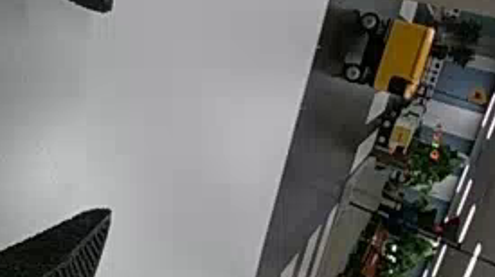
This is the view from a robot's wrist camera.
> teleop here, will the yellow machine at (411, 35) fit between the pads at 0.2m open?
no
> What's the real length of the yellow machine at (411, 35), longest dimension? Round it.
0.7m
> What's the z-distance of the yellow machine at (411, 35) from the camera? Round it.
3.8m
